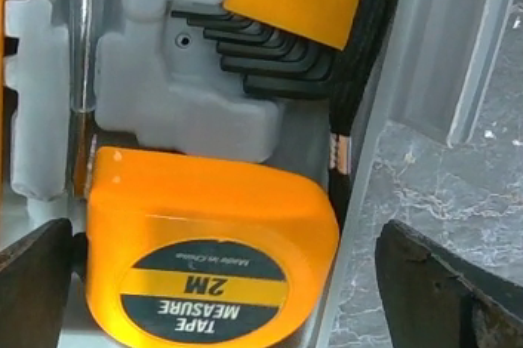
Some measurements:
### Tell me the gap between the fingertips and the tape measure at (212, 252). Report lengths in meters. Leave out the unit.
0.018

